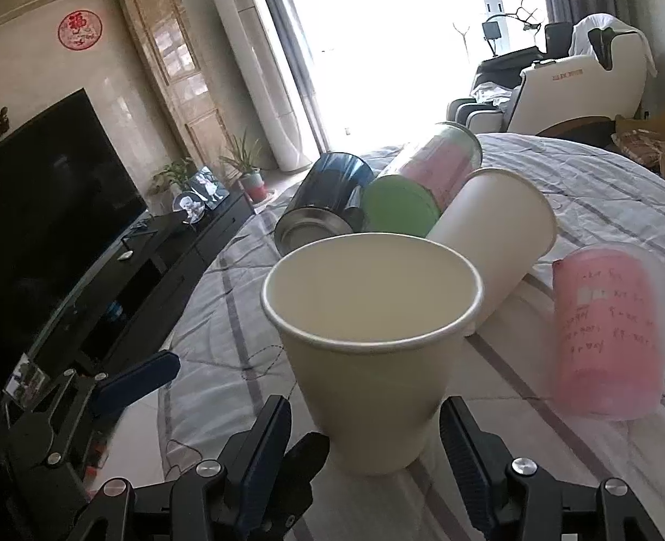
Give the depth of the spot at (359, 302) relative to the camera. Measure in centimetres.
13.5 centimetres
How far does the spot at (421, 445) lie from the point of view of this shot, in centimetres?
12.2 centimetres
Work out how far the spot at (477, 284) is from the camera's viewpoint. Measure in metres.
0.099 metres
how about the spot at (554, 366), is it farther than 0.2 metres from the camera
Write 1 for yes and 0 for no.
0
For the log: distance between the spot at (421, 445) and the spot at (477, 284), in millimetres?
73 millimetres
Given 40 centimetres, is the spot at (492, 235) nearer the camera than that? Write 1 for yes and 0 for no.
1
